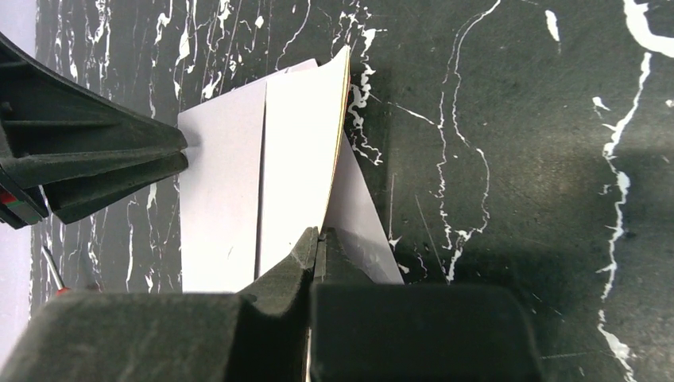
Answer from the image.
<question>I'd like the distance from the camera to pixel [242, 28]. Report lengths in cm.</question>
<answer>It's 19.7 cm away.</answer>
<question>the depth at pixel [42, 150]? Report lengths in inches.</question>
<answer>That's 6.7 in.</answer>
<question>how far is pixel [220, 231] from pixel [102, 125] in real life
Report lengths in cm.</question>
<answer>roughly 8.6 cm</answer>
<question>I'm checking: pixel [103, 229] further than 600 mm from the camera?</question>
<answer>no</answer>
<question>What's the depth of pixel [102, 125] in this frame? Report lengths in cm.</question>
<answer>Its depth is about 18.6 cm.</answer>
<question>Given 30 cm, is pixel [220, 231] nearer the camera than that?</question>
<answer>yes</answer>
